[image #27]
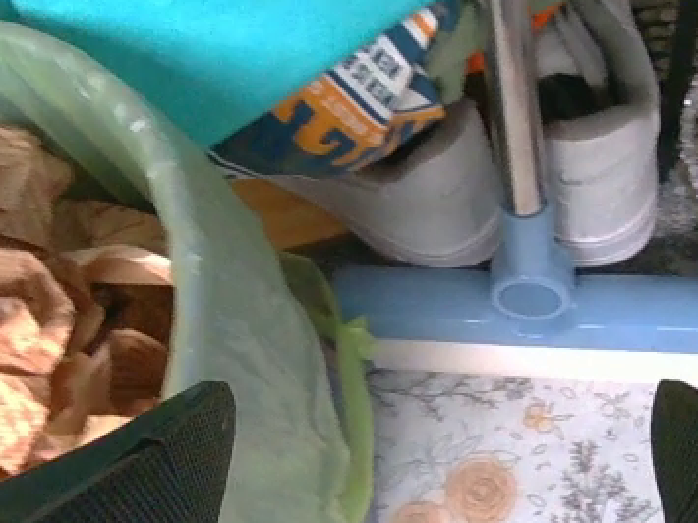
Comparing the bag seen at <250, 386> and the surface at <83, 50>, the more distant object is the surface at <83, 50>.
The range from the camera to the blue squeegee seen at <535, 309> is 374 mm.
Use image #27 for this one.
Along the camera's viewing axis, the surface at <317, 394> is 271 mm out.
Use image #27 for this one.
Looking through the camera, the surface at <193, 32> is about 255 mm away.
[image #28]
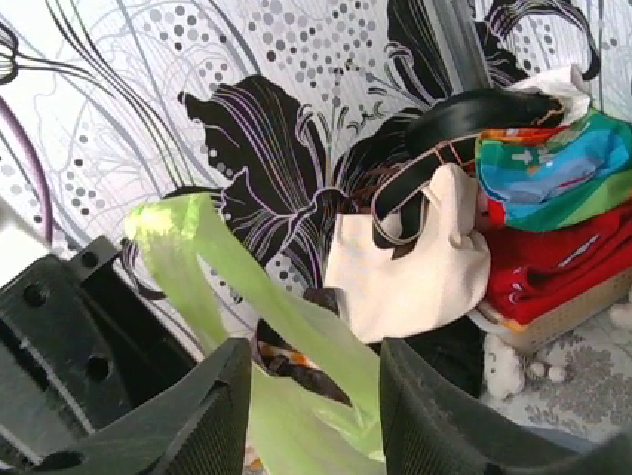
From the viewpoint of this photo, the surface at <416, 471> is 90 mm away.
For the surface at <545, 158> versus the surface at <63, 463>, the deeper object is the surface at <545, 158>.
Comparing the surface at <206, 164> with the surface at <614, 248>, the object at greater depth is the surface at <206, 164>.
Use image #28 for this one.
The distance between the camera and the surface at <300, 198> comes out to 915 mm.
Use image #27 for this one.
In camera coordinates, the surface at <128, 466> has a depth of 103 mm.
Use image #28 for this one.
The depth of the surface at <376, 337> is 832 mm.
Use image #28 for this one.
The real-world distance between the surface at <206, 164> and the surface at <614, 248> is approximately 541 mm.
